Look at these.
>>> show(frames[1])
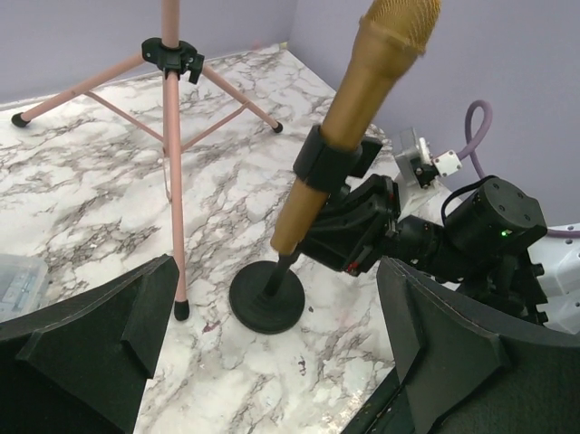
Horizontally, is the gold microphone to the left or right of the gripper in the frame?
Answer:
right
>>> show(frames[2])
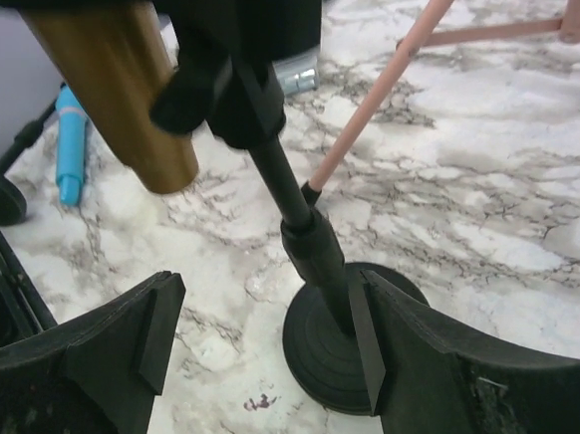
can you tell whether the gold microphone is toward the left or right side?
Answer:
left
